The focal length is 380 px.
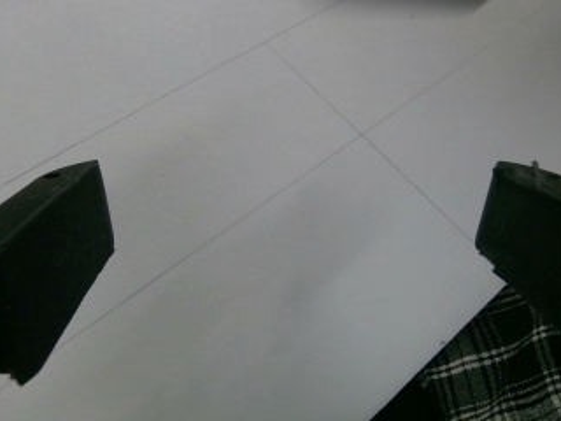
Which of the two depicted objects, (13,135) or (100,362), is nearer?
(100,362)

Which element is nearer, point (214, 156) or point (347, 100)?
point (214, 156)

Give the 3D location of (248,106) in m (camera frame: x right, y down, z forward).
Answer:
(-0.020, -0.062, 0.227)

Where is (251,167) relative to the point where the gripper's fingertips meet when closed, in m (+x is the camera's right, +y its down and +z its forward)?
(-0.018, -0.019, 0.102)

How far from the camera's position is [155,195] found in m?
0.200

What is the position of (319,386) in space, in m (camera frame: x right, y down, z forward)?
(0.017, 0.077, 0.166)

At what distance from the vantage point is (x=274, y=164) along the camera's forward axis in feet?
0.695

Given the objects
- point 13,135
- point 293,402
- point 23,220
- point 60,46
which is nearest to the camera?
point 23,220

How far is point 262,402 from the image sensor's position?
0.162 metres

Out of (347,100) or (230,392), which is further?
(347,100)

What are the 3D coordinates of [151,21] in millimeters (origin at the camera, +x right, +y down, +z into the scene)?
(-87, -127, 253)

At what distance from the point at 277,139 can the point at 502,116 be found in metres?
0.138

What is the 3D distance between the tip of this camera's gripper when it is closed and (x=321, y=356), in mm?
96

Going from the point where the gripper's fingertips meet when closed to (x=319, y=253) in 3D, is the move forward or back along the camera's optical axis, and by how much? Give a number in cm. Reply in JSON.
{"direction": "forward", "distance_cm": 8.4}

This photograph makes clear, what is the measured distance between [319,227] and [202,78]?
12.0 centimetres

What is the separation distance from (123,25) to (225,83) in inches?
3.37

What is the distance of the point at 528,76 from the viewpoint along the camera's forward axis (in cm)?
24.8

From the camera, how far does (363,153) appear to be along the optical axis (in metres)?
0.218

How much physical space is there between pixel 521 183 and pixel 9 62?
0.282 m

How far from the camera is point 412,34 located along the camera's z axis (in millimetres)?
260

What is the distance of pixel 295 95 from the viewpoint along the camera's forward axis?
233 mm

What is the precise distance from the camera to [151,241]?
0.621ft

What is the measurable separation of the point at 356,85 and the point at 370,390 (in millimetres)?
173

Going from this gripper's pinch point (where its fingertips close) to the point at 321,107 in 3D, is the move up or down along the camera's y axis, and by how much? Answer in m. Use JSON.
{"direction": "up", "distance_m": 0.057}

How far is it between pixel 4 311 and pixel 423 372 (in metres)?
0.168

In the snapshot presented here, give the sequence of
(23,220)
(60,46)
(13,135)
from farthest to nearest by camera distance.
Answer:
(60,46), (13,135), (23,220)

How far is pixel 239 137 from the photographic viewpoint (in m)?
0.218
